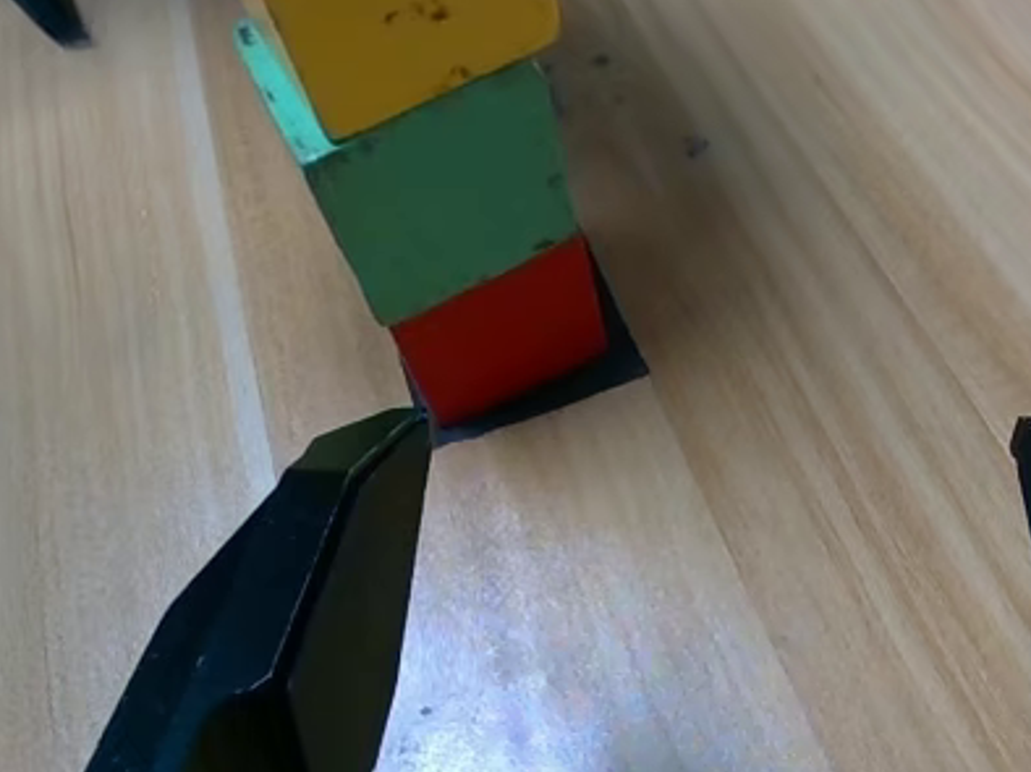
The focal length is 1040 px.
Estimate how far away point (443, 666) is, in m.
0.183
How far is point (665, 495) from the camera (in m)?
0.196
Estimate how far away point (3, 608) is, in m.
0.195
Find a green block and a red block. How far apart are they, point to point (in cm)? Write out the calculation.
Green block: at (446, 197), depth ≈ 16.1 cm
Red block: at (514, 333), depth ≈ 19.7 cm
Offset across the image ≈ 2.0 cm
Depth offset = 19.7 − 16.1 = 3.6 cm
Straight-line distance = √(offset across the image² + depth offset²) = √(2.0² + 3.6²) = 4.1 cm
